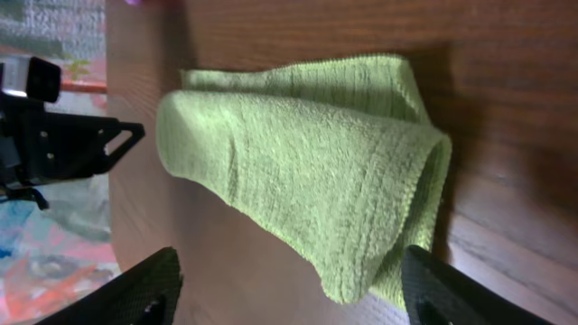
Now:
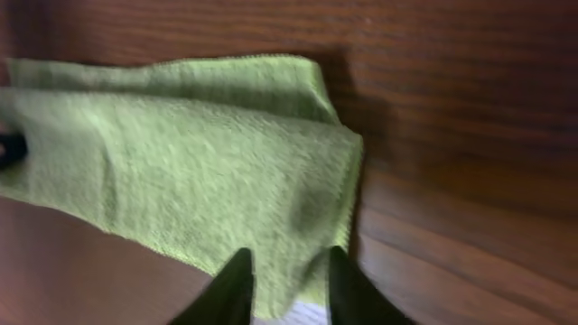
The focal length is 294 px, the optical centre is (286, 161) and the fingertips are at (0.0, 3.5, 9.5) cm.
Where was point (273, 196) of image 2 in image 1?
[350, 188]
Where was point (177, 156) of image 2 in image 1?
[281, 147]
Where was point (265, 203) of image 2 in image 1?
[344, 194]
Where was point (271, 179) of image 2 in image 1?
[350, 172]
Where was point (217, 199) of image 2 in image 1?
[309, 188]
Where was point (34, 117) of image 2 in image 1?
[192, 113]
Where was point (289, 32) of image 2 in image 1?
[388, 31]
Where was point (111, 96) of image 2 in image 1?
[239, 96]
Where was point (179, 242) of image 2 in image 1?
[278, 221]
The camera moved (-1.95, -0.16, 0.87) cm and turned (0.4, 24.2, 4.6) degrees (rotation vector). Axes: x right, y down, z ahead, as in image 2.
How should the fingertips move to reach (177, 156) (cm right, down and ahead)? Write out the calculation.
Same point in image 1: (281, 147)
Lens distortion: small
Without the rotation = (281, 147) rotated by (-0.4, -24.2, -4.6) degrees = (147, 154)
Disparity in x = 147 - 177 = -30 px
Pixels from centre = 147 - 286 = -139 px
Depth = (focal length · move right - pixels from centre · move ahead) / disparity = (294 · (-1.95) - (-139) · 0.87) / (-30) = (-573.3 - (-120.93)) / (-30) = -452.37 / (-30) = 15.1 cm
Right of the camera = (x - centre x) · depth / focal length = (177 - 286) · 15.1 / 294 = -5.6 cm
Down from the camera = (y - centre y) · depth / focal length = (156 - 161) · 15.1 / 294 = -0.3 cm
From the fingertips = (right, down, depth) - fingertips = (-5.6, -0.3, 15.1) - (0.0, 3.5, 9.5) = (-5.6, -3.8, 5.6) cm
Between the fingers? no
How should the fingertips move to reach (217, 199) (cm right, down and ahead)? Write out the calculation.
Same point in image 1: (309, 188)
Lens distortion: small
Without the rotation = (309, 188) rotated by (-0.4, -24.2, -4.6) degrees = (183, 195)
Disparity in x = 183 - 217 = -34 px
Pixels from centre = 183 - 286 = -103 px
Depth = (focal length · move right - pixels from centre · move ahead) / disparity = (294 · (-1.95) - (-103) · 0.87) / (-34) = (-573.3 - (-89.61)) / (-34) = -483.69 / (-34) = 14.2 cm
Right of the camera = (x - centre x) · depth / focal length = (217 - 286) · 14.2 / 294 = -3.3 cm
Down from the camera = (y - centre y) · depth / focal length = (199 - 161) · 14.2 / 294 = 1.8 cm
From the fingertips = (right, down, depth) - fingertips = (-3.3, 1.8, 14.2) - (0.0, 3.5, 9.5) = (-3.3, -1.7, 4.7) cm
Between the fingers? no
